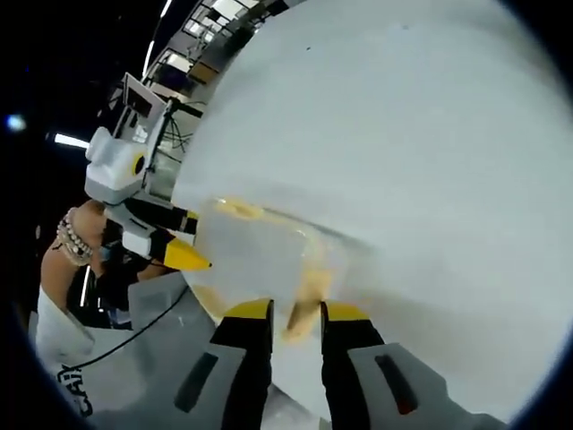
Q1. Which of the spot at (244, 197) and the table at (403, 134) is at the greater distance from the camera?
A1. The spot at (244, 197).

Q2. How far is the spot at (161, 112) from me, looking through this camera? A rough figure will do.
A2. 521 mm or so.

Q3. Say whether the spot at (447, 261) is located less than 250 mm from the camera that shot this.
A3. yes

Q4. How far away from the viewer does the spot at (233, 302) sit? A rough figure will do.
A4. Its depth is about 264 mm.

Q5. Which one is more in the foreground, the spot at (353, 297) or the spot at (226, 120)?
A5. The spot at (353, 297) is in front.

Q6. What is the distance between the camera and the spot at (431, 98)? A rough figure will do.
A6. About 135 mm.

